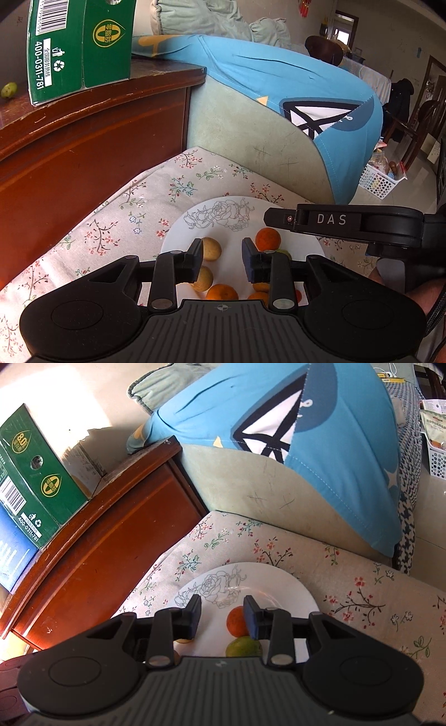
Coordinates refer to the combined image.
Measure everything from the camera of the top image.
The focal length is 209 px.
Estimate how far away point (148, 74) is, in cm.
22.3
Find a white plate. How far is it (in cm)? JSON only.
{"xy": [181, 232], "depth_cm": 24.9}
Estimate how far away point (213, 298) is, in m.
0.179
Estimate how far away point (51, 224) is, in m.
0.200
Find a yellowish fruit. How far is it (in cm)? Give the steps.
Position in the image: (212, 248)
Opposite edges: (211, 237), (213, 260)
Size in the image = sqrt((213 - 211)^2 + (260 - 237)^2) = 23 px
True size ≈ 2.6 cm
Depth = focal length * true size / size in the image = 209 * 2.6 / 23 = 23.6 cm
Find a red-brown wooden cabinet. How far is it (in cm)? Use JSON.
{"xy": [83, 139], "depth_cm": 20.0}
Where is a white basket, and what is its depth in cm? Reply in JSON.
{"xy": [378, 182], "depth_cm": 94.5}
